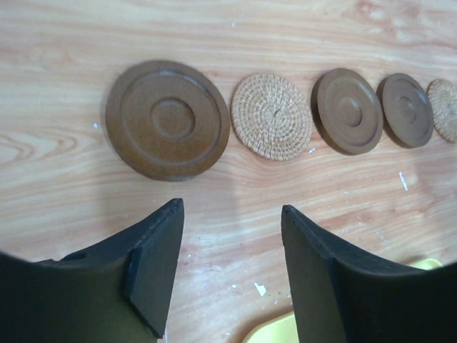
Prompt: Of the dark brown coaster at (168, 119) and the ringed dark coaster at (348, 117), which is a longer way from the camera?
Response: ringed dark coaster

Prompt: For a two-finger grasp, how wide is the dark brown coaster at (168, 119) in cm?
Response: 10.8

